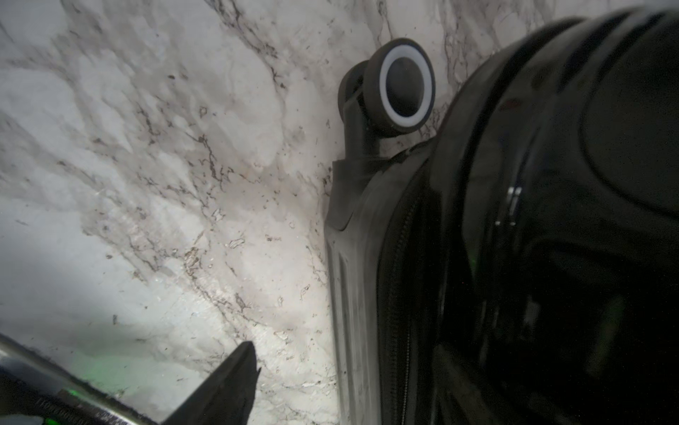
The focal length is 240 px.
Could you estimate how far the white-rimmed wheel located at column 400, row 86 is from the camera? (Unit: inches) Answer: Its depth is about 5.9 inches.
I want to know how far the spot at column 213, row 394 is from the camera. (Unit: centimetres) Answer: Approximately 6.9 centimetres.
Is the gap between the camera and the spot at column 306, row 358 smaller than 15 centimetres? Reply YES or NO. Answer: NO
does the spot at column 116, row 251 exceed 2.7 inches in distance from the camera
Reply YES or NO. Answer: YES
